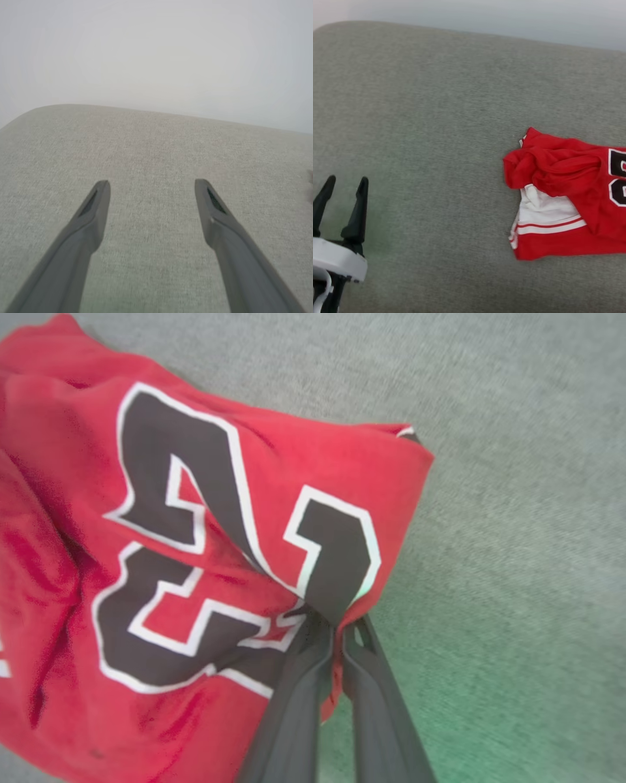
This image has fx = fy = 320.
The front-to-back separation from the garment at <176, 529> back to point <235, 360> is 45 millimeters.
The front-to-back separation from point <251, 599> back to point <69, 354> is 40 millimeters.
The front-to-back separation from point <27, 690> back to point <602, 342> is 20 millimeters.
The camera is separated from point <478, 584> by 110 millimeters.
